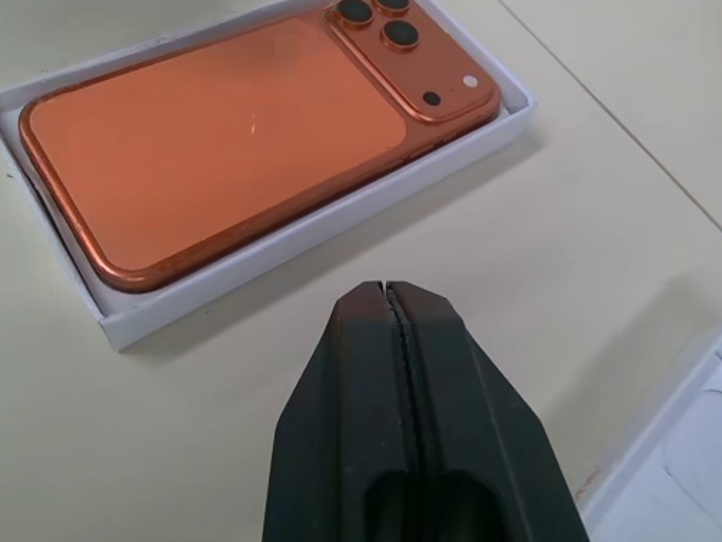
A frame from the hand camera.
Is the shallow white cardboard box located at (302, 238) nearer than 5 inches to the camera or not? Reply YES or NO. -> NO
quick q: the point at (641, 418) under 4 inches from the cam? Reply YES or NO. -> NO
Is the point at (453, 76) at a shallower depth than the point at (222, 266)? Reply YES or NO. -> NO
